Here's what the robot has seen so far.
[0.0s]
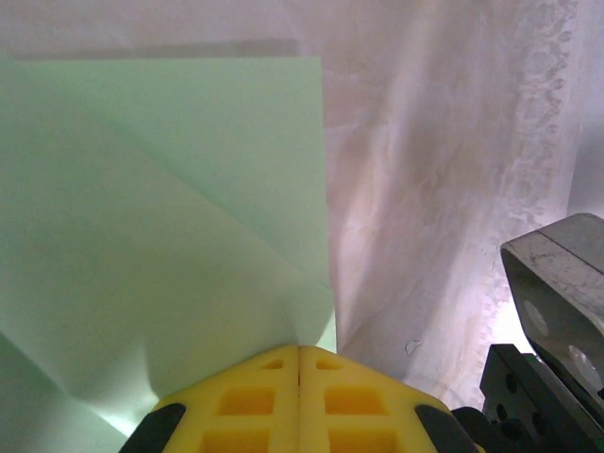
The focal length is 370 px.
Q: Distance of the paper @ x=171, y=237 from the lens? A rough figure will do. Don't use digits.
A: seven centimetres
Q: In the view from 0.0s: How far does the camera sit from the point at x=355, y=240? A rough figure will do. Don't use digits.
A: eleven centimetres
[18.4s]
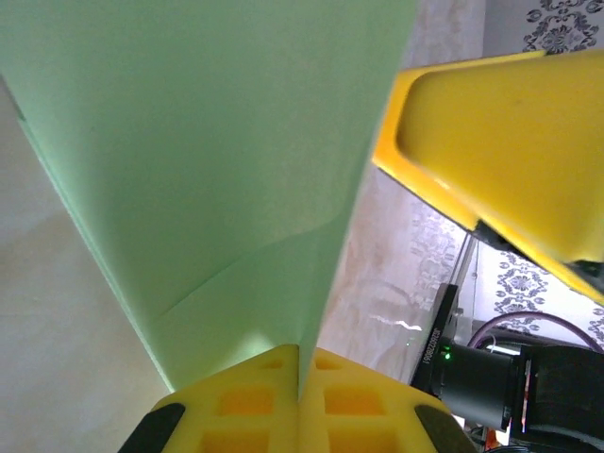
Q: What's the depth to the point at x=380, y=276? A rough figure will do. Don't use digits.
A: twenty centimetres
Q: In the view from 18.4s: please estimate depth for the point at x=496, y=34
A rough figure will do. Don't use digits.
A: forty-five centimetres
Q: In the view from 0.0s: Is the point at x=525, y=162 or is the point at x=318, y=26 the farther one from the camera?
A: the point at x=525, y=162
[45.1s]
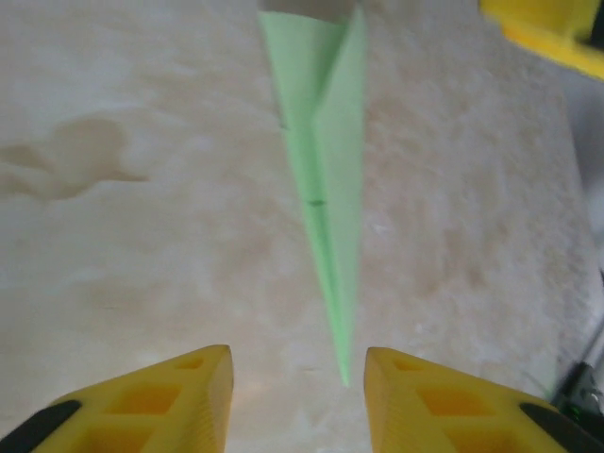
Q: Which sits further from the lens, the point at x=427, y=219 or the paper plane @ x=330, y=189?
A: the point at x=427, y=219
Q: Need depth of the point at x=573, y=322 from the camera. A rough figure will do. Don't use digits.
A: forty-two centimetres
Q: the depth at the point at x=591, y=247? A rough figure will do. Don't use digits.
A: forty-nine centimetres
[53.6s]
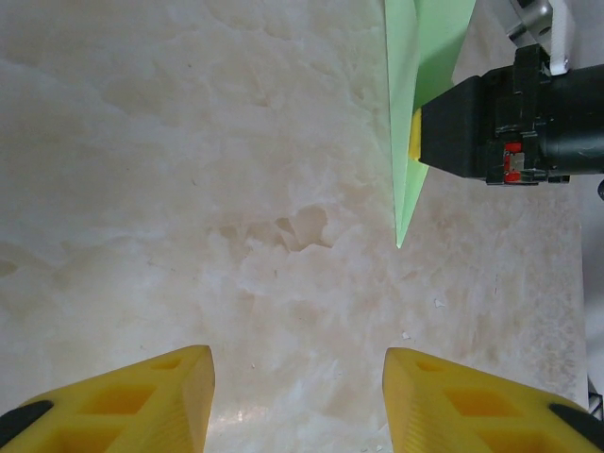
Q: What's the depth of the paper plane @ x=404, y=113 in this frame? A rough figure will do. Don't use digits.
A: twenty-six centimetres
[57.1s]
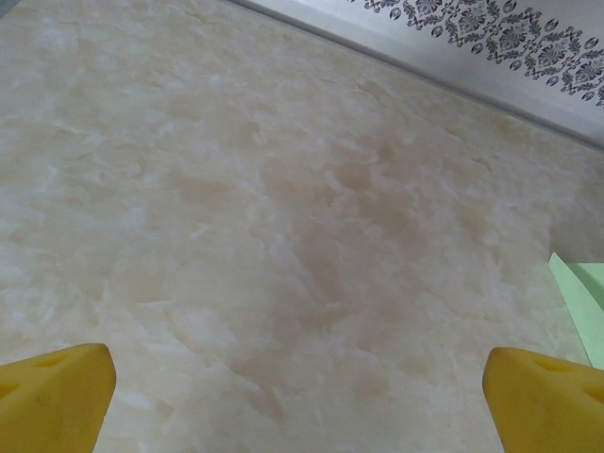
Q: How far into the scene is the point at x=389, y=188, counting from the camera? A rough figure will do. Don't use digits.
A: thirty-seven centimetres
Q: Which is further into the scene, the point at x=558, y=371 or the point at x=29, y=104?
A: the point at x=29, y=104
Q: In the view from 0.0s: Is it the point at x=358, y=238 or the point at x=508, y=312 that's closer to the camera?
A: the point at x=358, y=238
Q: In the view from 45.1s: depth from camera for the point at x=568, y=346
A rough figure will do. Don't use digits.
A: forty centimetres
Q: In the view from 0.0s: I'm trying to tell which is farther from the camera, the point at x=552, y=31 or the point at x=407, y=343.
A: the point at x=552, y=31
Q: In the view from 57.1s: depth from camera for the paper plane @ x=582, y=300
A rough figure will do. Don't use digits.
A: thirty-four centimetres
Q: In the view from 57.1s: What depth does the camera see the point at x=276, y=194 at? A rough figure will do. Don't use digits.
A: thirty-three centimetres
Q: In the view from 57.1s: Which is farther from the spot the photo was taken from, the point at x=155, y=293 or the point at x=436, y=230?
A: the point at x=436, y=230
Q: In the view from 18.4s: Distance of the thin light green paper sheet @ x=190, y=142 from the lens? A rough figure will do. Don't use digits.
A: eight centimetres
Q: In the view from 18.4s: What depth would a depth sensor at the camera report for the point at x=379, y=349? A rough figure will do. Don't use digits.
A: twenty-one centimetres
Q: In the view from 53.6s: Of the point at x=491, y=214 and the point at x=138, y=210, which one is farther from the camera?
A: the point at x=491, y=214
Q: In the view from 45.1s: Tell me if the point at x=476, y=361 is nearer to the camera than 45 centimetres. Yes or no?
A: yes
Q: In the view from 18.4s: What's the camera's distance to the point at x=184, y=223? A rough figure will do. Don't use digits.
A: eight centimetres
